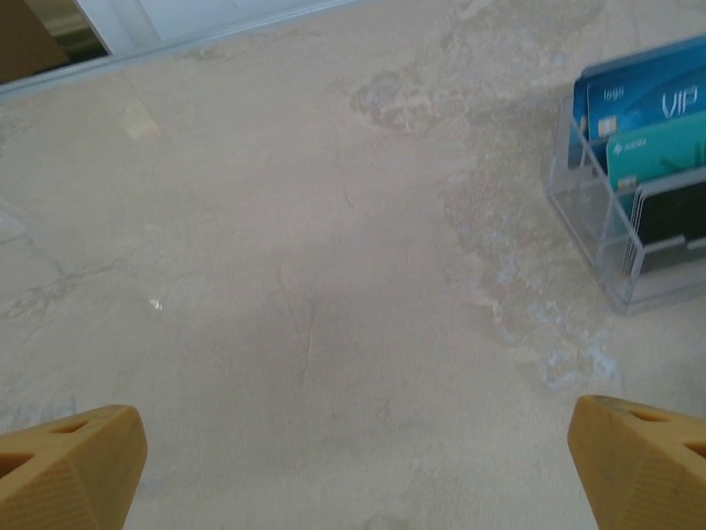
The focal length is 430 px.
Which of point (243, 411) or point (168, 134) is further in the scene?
point (168, 134)

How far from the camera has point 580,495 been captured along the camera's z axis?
20.8 cm

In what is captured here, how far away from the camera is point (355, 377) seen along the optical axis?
0.252 metres

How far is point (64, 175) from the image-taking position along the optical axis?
1.233 ft

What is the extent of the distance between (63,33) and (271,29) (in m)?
0.269

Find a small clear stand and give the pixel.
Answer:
[618,260]

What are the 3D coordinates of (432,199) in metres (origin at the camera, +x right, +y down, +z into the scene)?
(0.060, -0.045, 0.306)

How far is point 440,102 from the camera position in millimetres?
353

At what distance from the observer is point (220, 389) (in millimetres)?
260

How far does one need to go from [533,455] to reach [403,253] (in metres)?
0.139

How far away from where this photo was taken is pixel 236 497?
0.229 m

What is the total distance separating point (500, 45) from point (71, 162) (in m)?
0.397

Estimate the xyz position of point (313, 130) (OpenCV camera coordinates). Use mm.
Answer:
(-29, -109, 357)

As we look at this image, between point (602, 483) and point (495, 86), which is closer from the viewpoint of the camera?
point (602, 483)

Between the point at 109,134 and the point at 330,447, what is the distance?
0.344 meters

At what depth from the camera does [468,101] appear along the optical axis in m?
0.349

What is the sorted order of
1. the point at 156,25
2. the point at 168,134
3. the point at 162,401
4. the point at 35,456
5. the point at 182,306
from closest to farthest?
1. the point at 35,456
2. the point at 162,401
3. the point at 182,306
4. the point at 168,134
5. the point at 156,25

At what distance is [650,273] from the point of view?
25.4 centimetres
